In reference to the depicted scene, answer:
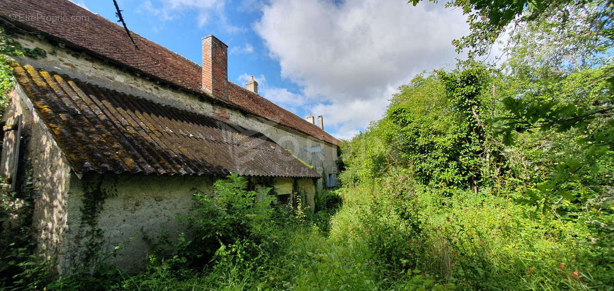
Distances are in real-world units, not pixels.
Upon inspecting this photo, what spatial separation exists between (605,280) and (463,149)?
237 inches

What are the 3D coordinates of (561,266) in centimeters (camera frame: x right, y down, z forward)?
(359, 172, 351)

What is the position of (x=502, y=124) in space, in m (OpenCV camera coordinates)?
(1.45, -0.15, 1.83)

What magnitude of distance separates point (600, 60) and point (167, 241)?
369 inches

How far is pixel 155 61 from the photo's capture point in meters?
8.62

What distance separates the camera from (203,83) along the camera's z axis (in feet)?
31.8

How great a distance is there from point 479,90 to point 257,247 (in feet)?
29.4

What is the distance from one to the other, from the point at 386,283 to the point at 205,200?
11.5 ft

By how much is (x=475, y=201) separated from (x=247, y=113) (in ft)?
29.1

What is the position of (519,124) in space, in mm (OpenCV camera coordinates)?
(1615, -159, 1884)

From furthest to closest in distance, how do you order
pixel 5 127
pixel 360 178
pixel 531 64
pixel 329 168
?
1. pixel 329 168
2. pixel 360 178
3. pixel 531 64
4. pixel 5 127

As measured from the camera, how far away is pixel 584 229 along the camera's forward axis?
478 cm

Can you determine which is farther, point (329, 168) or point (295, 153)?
point (329, 168)

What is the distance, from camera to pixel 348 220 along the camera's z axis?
24.5ft

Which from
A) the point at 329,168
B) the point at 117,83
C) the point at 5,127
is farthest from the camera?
the point at 329,168

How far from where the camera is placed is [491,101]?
9.15 metres

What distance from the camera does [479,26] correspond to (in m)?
4.34

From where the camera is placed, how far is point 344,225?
6844 mm

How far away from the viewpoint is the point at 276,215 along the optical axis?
697 centimetres

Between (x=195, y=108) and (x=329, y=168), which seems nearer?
(x=195, y=108)

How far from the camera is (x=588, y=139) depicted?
1.88 m

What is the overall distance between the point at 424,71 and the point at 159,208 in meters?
21.9
